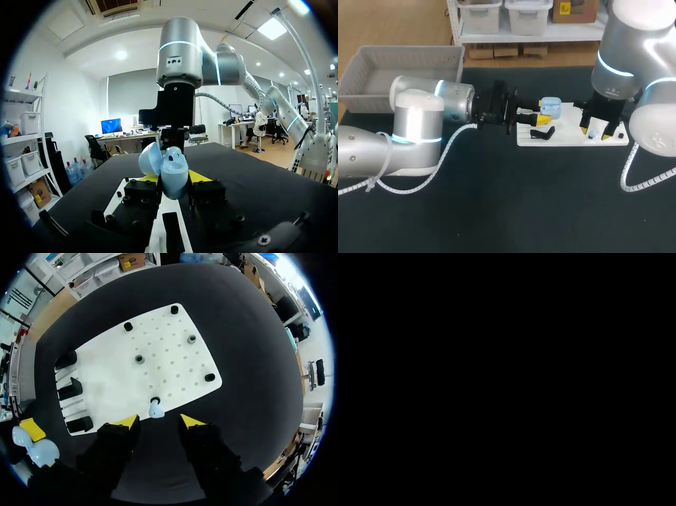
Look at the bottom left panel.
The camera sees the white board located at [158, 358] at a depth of 16 centimetres.
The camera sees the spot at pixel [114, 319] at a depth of 17 centimetres.
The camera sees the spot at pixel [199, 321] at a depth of 17 centimetres.
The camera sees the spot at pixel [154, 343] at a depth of 16 centimetres.
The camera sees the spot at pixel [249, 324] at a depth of 16 centimetres.
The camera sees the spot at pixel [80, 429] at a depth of 13 centimetres.
